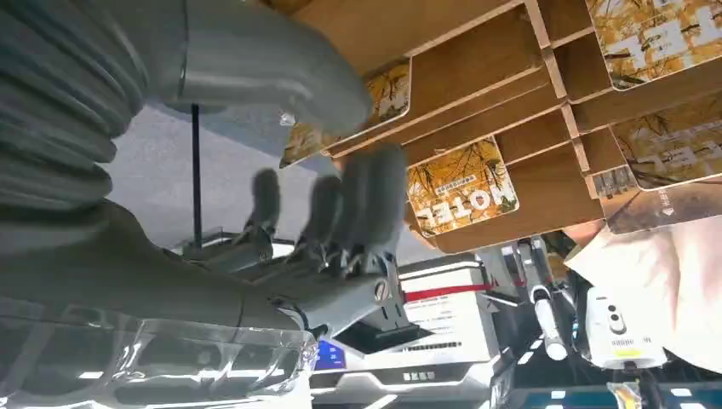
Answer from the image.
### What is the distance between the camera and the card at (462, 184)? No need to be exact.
I'd estimate 8 inches.

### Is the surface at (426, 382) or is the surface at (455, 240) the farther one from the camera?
The farther one is the surface at (426, 382).

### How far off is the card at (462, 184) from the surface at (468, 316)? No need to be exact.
I'd say 255 inches.

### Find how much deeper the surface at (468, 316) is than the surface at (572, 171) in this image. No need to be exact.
My estimate is 234 inches.

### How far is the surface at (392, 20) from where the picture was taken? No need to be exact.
About 5 inches.

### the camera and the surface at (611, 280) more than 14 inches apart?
yes

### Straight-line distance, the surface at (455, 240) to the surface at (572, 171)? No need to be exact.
About 3 inches.

